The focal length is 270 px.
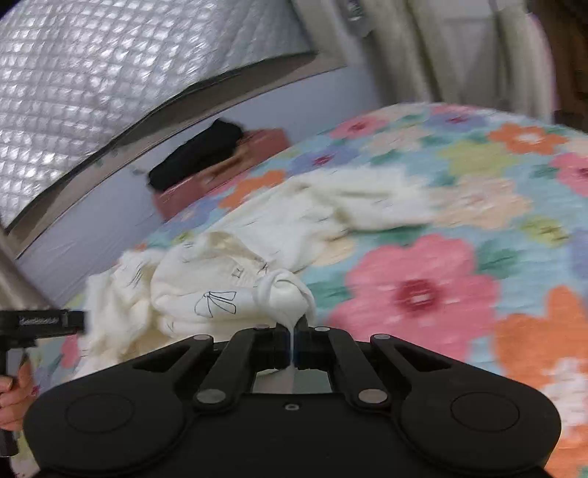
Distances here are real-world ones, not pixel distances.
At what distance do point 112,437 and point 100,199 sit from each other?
1.023 meters

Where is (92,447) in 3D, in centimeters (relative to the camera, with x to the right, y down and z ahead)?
(-3.9, 3.7, 3.3)

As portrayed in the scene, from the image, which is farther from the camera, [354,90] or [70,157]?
[354,90]

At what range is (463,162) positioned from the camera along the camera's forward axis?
0.367 m

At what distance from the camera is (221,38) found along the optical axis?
27.14 inches

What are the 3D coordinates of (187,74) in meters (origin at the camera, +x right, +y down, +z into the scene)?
(-0.330, -0.591, 0.696)

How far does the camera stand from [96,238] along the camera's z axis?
2.751 ft

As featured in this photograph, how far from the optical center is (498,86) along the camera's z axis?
0.702m

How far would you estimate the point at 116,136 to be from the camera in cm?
72.3

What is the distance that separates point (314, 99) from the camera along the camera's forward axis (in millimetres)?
1069

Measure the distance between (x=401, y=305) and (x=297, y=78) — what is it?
43.55 inches

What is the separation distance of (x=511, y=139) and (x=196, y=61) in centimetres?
89.9

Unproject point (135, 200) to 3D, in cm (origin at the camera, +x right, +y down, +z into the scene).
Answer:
(-56.0, -21.0, 87.2)

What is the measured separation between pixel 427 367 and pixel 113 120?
3.316ft

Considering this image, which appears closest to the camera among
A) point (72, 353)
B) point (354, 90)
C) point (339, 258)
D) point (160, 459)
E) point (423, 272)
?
point (160, 459)

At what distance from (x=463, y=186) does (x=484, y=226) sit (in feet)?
0.322

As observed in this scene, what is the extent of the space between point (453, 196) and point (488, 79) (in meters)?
1.157

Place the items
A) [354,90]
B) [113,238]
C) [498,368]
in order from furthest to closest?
[354,90]
[113,238]
[498,368]

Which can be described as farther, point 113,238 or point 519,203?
point 113,238

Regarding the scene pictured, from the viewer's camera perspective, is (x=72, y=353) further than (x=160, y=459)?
Yes

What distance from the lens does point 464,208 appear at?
288 mm

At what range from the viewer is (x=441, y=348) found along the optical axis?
0.583 feet

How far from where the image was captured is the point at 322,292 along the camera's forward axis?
0.886 ft
